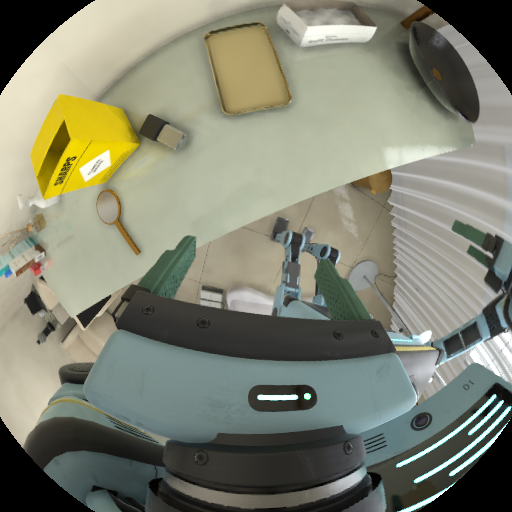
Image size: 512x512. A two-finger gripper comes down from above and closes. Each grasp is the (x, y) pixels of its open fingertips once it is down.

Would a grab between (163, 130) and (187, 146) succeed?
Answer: No

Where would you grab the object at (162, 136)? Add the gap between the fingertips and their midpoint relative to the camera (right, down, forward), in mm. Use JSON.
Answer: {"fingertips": [[158, 148], [175, 120]], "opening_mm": 71, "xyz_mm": [-189, -257, 292]}

